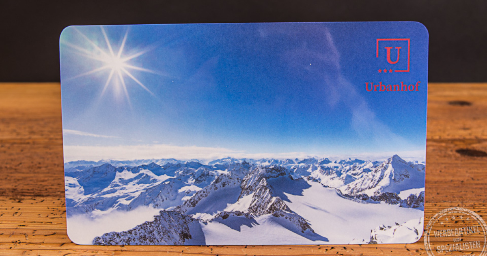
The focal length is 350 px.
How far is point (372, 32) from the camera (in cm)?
8.2
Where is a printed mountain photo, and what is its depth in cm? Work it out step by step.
Position in the image: (244, 133)
Endpoints: (63, 136), (425, 130)
Size in the image = √((425 - 63)² + (136 - 130)²) = 362 px
Actual size ≈ 8.5 cm
Depth = focal length · actual size / size in the image = 350 · 8.5 / 362 = 8.2 cm
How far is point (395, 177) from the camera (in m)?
0.084
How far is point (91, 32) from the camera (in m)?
0.082
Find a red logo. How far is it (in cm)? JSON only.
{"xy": [393, 55], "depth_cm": 8.2}
